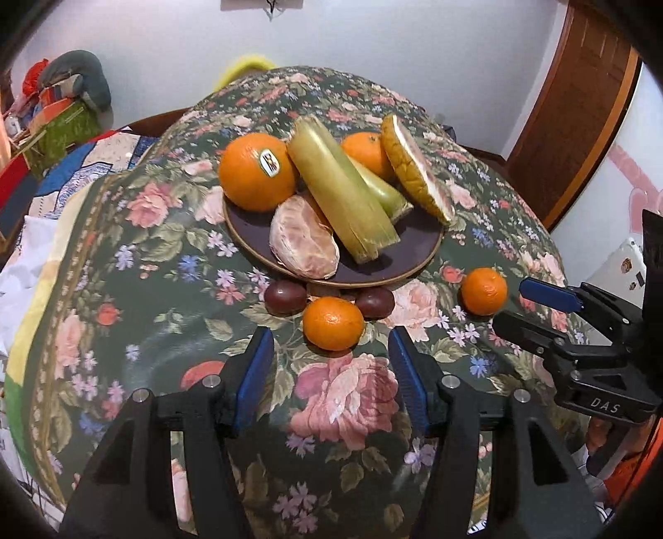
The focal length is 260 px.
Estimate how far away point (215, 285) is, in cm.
15.5
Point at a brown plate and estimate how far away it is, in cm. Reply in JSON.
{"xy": [419, 231], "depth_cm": 21.1}
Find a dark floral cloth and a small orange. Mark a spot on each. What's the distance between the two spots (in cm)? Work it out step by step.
Dark floral cloth: at (157, 296), depth ≈ 13.9 cm
Small orange: at (332, 322), depth ≈ 13.1 cm
Difference across the image ≈ 11.6 cm
Depth difference = 13.9 - 13.1 = 0.8 cm
Straight-line distance = sqrt(difference across the image^2 + depth difference^2) = sqrt(11.6^2 + 0.8^2) = 11.6 cm
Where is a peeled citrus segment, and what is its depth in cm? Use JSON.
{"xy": [410, 165], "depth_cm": 18.6}
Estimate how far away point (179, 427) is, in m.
0.060
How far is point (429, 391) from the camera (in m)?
0.073
